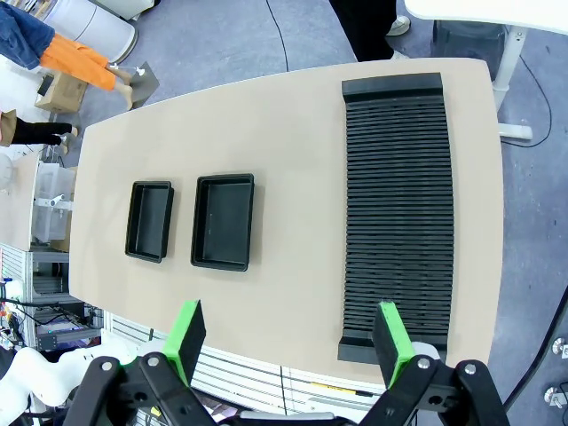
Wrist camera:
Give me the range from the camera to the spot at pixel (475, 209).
About 46 centimetres
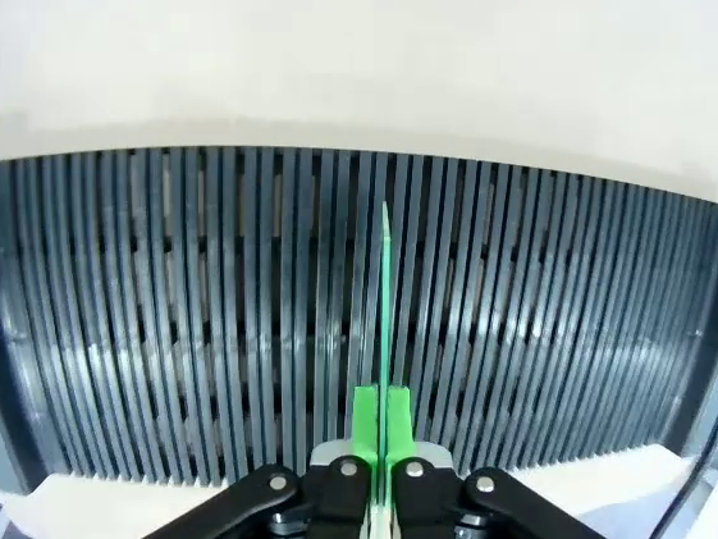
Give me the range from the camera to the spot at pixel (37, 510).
About 24 centimetres
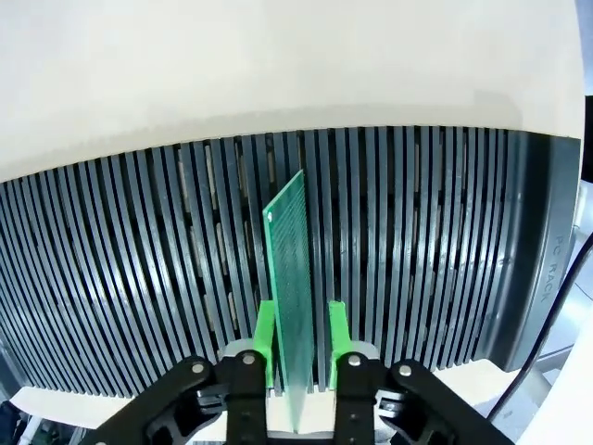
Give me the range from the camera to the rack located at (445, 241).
About 19 centimetres
